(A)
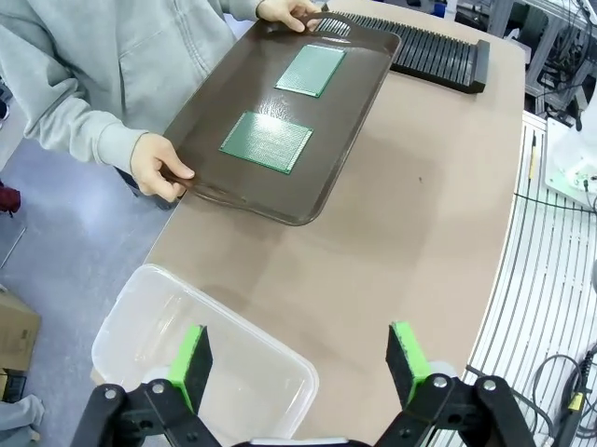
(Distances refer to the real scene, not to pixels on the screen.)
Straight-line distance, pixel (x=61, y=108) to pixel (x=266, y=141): 13.6 in.
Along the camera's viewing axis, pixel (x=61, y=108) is 16.7 in out.
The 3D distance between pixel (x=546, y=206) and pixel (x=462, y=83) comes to 14.3 in.
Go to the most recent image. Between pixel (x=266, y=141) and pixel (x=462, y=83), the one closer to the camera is pixel (x=266, y=141).
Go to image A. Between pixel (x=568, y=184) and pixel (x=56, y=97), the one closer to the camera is pixel (x=56, y=97).
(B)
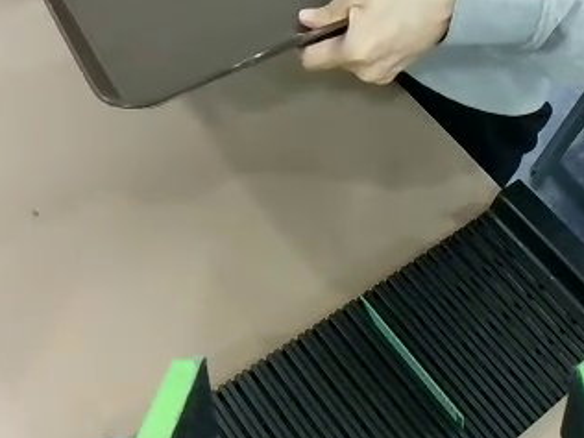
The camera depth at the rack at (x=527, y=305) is 21.7 in.
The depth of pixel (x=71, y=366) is 22.0 in.
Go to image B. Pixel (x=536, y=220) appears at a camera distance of 22.7 in.
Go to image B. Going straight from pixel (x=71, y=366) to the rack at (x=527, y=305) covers 16.0 in.
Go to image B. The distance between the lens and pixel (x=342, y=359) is 21.0 in.
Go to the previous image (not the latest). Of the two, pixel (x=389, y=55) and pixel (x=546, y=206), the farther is pixel (x=546, y=206).
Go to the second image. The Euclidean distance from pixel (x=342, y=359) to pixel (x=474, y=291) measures 5.2 in.
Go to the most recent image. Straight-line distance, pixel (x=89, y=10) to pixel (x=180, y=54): 4.2 in.
